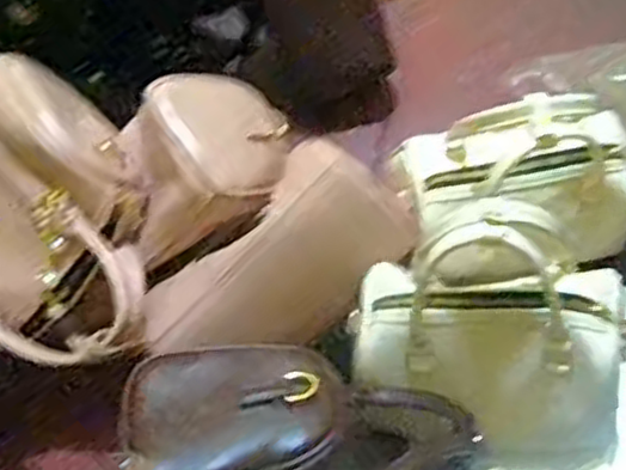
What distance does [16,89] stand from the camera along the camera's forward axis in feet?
2.376

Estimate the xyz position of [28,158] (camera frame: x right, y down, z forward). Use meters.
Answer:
(-0.208, -0.057, 0.707)

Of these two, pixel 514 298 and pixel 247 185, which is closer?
pixel 514 298

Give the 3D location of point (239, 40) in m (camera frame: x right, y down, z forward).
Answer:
(-0.076, -0.219, 0.995)

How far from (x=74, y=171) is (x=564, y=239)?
412mm

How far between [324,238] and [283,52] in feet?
1.218

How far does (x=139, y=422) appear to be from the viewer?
1.782 ft

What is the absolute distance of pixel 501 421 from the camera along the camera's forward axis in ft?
2.144

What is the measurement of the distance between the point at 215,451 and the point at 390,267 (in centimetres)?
22.8

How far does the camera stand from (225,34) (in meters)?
0.989

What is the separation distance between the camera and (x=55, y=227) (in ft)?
2.319

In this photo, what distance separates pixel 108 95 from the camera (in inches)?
39.29

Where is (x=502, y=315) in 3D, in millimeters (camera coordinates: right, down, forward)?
(144, 61, 620)

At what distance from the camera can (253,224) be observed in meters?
0.720

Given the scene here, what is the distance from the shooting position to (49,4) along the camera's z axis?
95.0cm

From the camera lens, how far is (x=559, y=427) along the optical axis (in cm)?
64.7

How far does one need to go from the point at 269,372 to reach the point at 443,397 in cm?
15.1

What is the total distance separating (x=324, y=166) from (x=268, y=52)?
350mm

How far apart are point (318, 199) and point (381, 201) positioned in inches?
2.26
